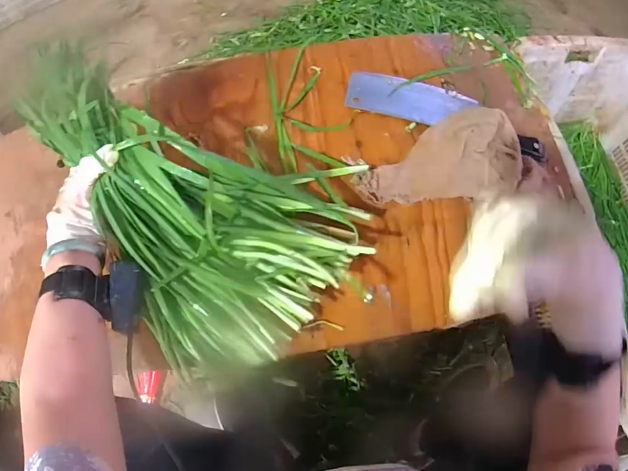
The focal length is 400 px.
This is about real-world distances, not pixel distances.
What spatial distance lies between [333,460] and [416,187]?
1.777 feet

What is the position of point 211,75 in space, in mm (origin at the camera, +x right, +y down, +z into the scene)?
(-135, -225, 514)

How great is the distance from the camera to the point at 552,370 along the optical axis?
0.29m

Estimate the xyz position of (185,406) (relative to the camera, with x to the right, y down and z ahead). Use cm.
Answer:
(-25.6, 35.3, 74.1)

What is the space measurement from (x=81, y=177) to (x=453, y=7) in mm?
1053

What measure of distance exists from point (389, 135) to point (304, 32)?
0.62 meters

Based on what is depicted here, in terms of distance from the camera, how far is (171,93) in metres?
0.51

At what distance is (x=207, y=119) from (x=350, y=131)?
0.18 meters

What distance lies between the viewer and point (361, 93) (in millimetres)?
495

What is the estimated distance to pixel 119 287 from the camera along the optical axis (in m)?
0.34

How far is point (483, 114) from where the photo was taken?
44.0cm

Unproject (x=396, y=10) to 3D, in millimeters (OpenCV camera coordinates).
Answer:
(225, -561, 882)

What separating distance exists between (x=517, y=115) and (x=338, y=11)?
0.62 metres

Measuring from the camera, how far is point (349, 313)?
1.387 feet

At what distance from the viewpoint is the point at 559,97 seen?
2.468 ft

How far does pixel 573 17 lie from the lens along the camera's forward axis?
1.07m

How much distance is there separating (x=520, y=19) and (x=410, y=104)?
3.145 feet

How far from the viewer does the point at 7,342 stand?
41.0 cm
